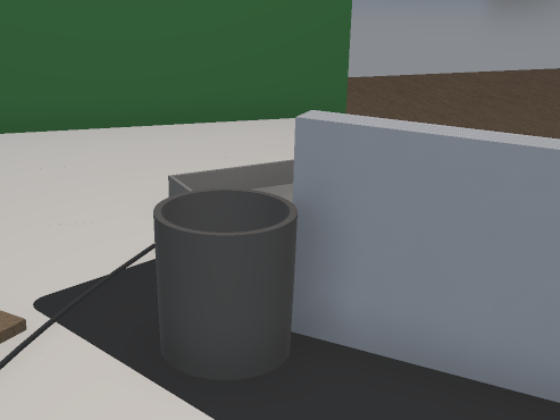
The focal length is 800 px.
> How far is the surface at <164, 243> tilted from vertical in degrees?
1 deg
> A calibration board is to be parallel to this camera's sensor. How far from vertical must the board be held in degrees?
19 deg
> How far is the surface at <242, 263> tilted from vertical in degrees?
1 deg
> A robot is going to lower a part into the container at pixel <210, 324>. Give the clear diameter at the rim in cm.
8.0 centimetres
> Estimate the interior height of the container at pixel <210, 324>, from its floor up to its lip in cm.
9.0 centimetres
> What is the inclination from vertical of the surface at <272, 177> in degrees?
0 deg
